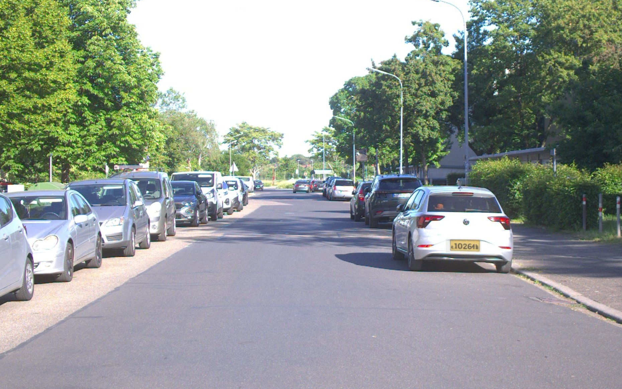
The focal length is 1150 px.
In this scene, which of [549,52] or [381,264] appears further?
[549,52]

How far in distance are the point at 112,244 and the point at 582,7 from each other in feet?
175

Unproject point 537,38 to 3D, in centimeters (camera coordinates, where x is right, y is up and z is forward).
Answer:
(1524, 1043, 7723)

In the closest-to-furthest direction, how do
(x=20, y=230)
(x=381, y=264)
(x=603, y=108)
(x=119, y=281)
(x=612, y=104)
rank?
(x=20, y=230), (x=119, y=281), (x=381, y=264), (x=612, y=104), (x=603, y=108)

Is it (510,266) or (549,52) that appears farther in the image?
(549,52)

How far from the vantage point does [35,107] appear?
39.6 metres

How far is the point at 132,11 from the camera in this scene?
47.7 meters

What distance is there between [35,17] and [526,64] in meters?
45.9

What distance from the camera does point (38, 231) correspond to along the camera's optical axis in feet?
56.7

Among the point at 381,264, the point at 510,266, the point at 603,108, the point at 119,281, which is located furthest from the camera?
the point at 603,108

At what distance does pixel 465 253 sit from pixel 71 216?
6560 mm

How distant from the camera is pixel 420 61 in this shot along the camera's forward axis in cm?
7927

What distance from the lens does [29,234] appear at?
14554mm

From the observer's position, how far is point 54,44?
4183 centimetres

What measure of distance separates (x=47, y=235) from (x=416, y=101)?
62314mm

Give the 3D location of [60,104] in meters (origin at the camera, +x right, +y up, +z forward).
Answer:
(-8.93, 3.20, 40.79)

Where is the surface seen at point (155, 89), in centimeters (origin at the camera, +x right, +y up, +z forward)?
(-665, 448, 4905)

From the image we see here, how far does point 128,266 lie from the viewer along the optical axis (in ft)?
67.3

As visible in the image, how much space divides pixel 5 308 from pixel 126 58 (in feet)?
113

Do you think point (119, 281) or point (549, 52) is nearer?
point (119, 281)

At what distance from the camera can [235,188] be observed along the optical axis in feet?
172

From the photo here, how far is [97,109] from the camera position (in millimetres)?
49033

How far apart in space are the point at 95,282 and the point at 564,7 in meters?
58.8
